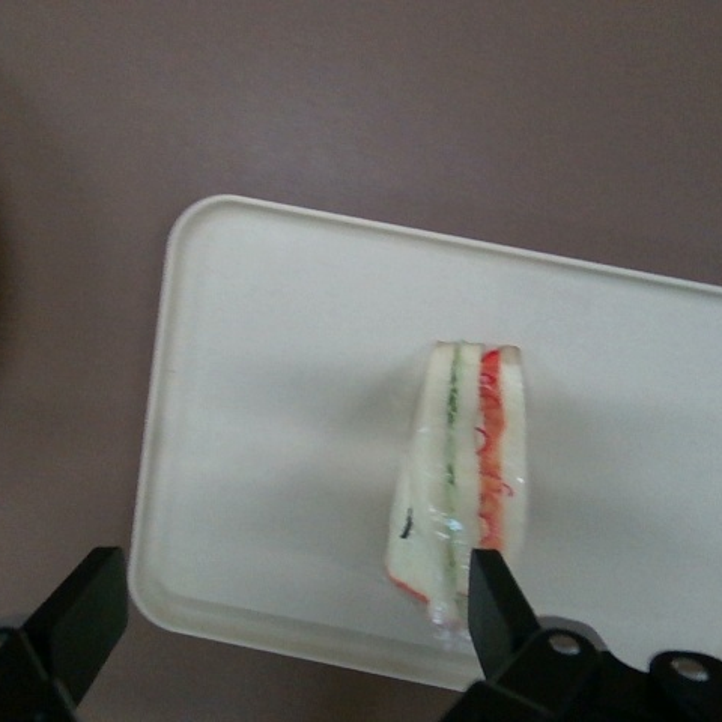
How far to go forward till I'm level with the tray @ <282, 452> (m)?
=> 0.178
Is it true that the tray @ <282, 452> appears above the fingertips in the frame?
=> yes
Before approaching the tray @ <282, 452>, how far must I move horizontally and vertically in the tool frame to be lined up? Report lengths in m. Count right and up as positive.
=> -0.024, -0.026
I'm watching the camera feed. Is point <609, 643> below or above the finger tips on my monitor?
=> below
